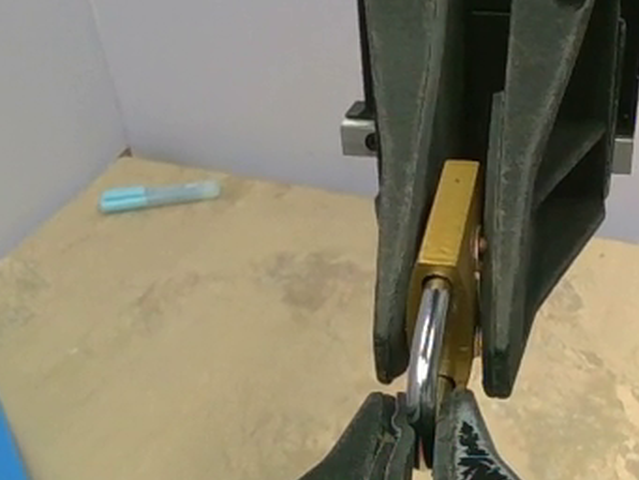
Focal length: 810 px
Prompt: Please tell me whether the steel shackle at x=424, y=360 or the surface at x=94, y=308 is farther from the camera.
Response: That's the surface at x=94, y=308.

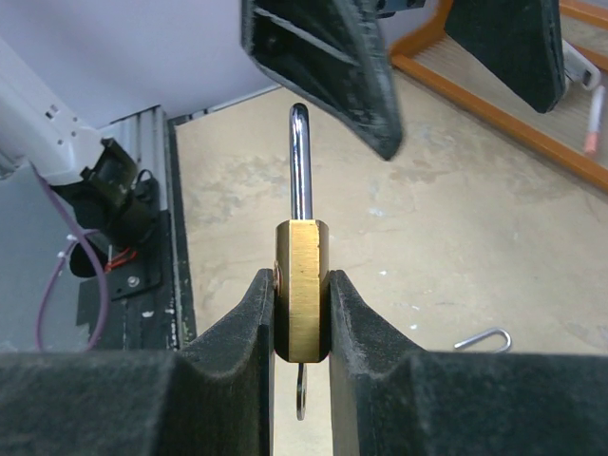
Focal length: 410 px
Prompt: Please tell me whether the brass padlock at x=299, y=314 or the surface at x=114, y=19 is farther from the camera.
Response: That's the surface at x=114, y=19.

